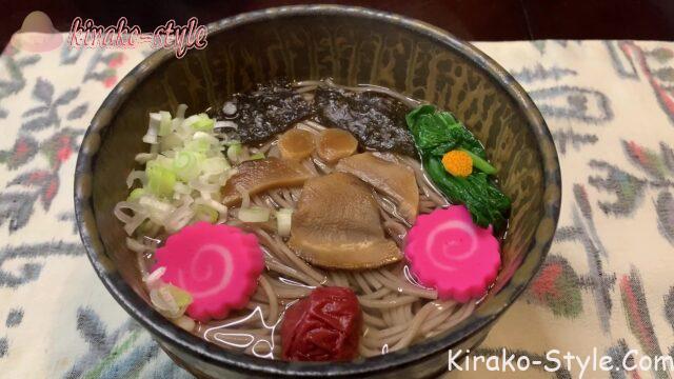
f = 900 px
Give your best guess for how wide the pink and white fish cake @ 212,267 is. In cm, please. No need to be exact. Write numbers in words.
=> four centimetres
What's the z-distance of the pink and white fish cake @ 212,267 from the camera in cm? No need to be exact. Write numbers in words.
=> thirty-two centimetres
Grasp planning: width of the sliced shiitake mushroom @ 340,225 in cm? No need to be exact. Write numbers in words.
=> four centimetres
